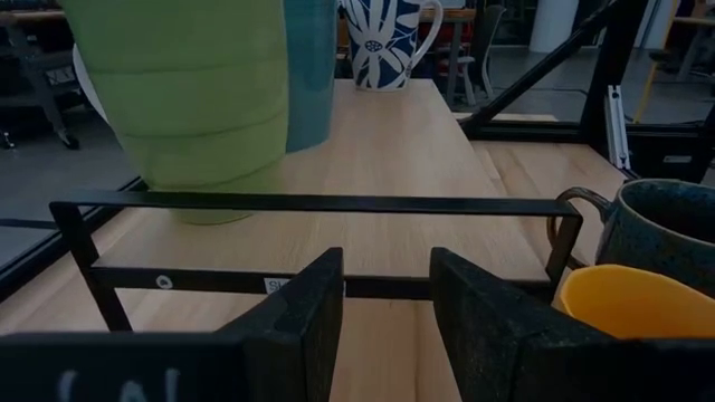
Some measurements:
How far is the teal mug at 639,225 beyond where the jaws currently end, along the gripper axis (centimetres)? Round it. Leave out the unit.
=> 13
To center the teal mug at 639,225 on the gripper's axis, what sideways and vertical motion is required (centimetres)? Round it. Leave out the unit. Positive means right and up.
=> 18, -4
